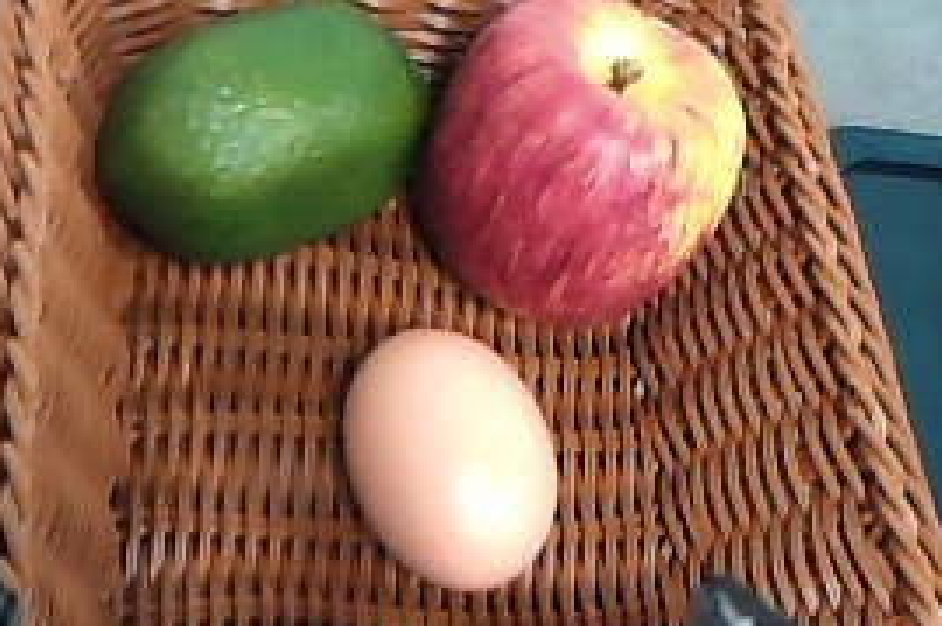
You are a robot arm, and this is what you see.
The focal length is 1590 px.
comparing the red apple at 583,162 and the egg, the one that's actually smaller is the egg.
For it to be horizontally centred in the picture, the basket at 155,494 would have to travel to the right.
The move from the basket at 155,494 to the red apple at 583,162 in camera left/right, up/down and forward/back is 4 inches to the right, 3 inches up and 0 inches back.
Measured against the basket at 155,494, the egg falls to the right in the image.
The red apple is the target; the vertical direction the egg needs to travel in the image is up.
